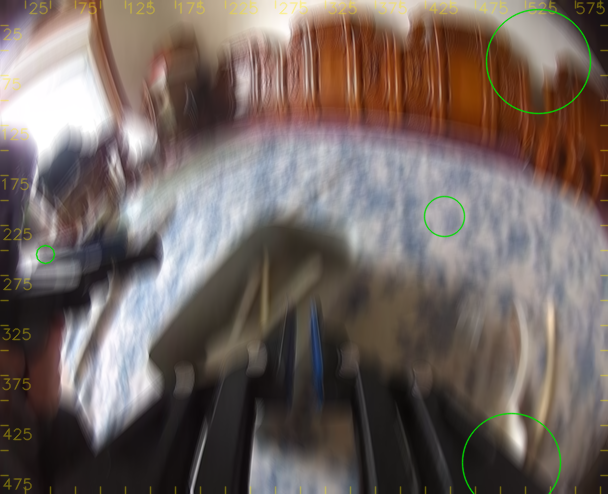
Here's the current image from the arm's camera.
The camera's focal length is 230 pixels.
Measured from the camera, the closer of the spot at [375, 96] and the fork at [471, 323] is the fork at [471, 323].
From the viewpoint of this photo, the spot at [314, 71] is one hundred three centimetres away.
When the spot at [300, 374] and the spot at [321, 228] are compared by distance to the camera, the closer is the spot at [300, 374].
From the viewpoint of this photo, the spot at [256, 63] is one hundred sixteen centimetres away.
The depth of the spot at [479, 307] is nineteen centimetres.
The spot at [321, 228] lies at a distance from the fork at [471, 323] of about eighteen centimetres.
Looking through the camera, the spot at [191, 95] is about one hundred twenty-seven centimetres away.
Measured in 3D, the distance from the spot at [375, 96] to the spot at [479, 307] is one hundred seventeen centimetres.
